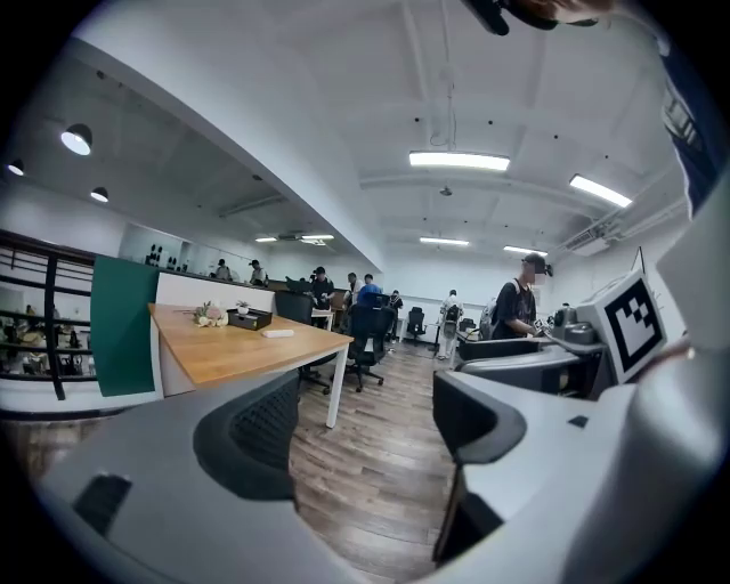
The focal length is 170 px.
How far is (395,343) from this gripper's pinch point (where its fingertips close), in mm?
4975

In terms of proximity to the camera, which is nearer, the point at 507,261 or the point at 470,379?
the point at 470,379

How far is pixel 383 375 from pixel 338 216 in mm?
2650

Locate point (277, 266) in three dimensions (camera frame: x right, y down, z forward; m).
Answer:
(-3.420, -0.976, 6.065)

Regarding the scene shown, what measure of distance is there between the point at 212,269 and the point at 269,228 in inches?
96.83

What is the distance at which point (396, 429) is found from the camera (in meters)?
1.20

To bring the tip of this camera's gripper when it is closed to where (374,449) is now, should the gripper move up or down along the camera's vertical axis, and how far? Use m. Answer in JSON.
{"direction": "down", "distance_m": 1.046}

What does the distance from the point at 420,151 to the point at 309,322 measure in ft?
8.10

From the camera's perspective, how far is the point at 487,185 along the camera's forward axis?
2469 mm

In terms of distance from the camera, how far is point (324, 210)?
2.37 m

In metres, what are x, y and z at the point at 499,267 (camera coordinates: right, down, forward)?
(4.201, -0.788, 4.720)

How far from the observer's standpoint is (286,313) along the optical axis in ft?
5.72

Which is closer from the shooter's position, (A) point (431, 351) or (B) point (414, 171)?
(B) point (414, 171)

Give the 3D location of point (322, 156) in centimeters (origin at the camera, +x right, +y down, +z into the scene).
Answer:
(-65.4, -194.3, 205.5)

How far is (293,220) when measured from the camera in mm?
5052

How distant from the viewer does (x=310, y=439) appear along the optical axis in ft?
3.08

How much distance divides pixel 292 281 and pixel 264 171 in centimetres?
121.1

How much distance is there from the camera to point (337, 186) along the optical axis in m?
2.56

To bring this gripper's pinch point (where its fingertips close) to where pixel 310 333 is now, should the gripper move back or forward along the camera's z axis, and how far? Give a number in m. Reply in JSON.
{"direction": "forward", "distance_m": 0.992}

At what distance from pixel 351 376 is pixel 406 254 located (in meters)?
4.31

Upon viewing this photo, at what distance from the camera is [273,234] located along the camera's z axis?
5.70 m

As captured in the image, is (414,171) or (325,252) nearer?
(414,171)

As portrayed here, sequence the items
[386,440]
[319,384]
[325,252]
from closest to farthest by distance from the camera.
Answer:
1. [386,440]
2. [319,384]
3. [325,252]

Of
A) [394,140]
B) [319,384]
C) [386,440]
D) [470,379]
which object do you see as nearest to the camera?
[470,379]

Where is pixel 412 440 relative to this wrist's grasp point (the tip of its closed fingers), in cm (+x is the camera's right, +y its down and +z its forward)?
(33.7, 110.5, 95.9)

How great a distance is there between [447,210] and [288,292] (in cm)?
388.4

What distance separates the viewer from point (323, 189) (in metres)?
2.26
